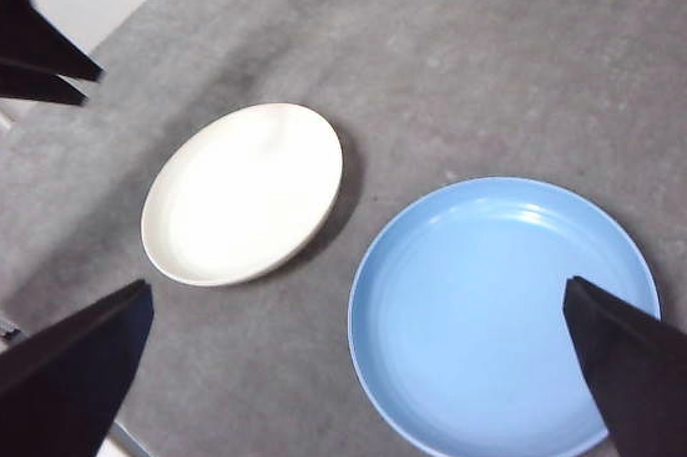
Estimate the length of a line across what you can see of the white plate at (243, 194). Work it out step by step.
Actual size ≈ 19.8 cm
Edge pixels: (164, 273), (321, 117)
Apparent size = √((321 - 164)² + (273 - 117)²) = 221 px
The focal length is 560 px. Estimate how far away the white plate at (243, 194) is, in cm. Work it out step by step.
Depth = focal length · actual size / apparent size = 560 · 19.8 / 221 = 50.2 cm
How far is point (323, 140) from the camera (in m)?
0.52
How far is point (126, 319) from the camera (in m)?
0.11
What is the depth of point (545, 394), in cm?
34.5
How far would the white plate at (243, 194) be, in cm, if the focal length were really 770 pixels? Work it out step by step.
Depth = focal length · actual size / apparent size = 770 · 19.8 / 221 = 69.0 cm
